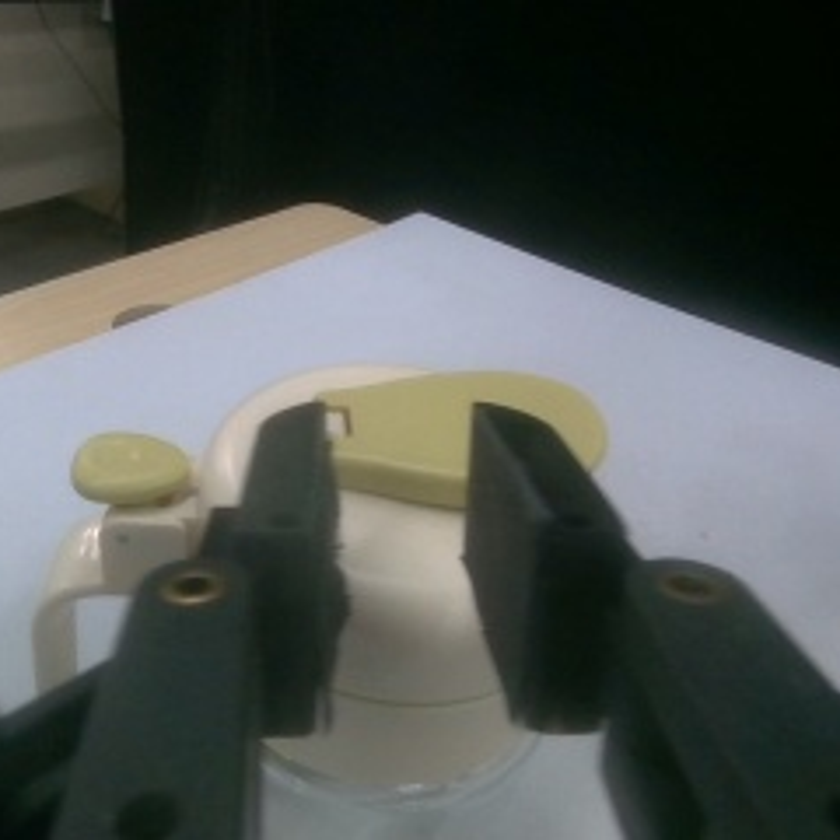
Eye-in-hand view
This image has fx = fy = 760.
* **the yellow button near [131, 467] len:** 2 centimeters
